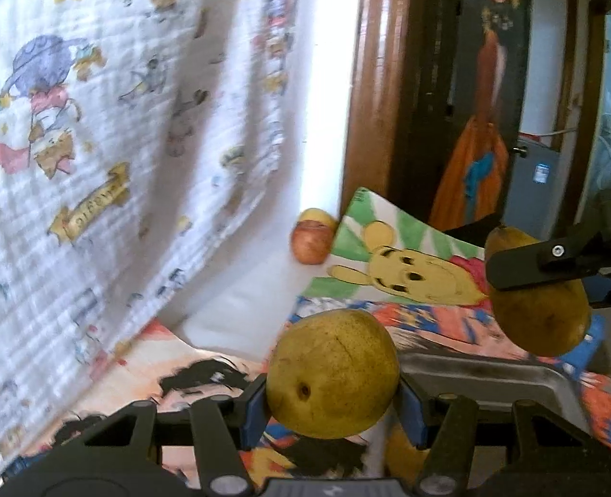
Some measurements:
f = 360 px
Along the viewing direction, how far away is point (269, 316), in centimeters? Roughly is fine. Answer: 39cm
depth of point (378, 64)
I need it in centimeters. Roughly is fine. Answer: 50cm
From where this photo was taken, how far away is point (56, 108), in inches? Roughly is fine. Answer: 6in
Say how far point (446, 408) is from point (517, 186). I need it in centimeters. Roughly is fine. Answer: 182cm
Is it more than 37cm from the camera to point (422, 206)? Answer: Yes
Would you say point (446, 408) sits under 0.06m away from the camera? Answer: No
